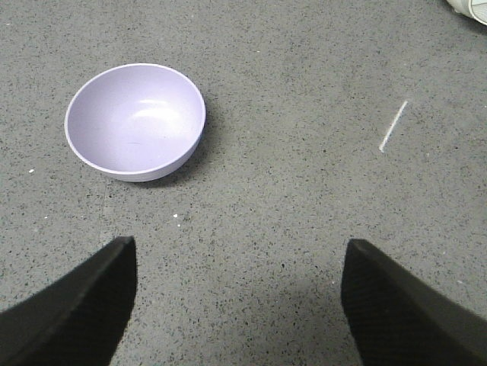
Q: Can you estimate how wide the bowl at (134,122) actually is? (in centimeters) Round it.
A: 13 centimeters
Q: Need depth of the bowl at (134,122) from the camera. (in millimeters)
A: That's 417 millimeters.
